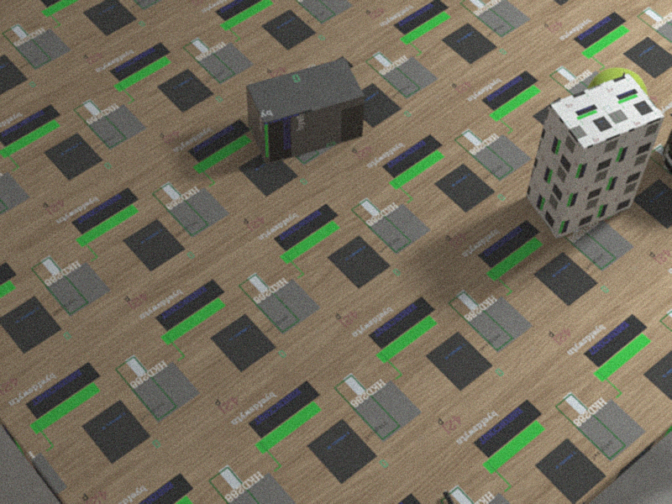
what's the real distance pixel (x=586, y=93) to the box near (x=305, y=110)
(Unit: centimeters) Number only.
31
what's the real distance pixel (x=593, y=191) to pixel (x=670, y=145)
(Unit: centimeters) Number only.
14
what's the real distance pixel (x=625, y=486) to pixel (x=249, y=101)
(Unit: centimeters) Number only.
116
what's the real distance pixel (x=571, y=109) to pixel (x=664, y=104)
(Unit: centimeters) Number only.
27
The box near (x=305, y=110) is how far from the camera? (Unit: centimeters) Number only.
136
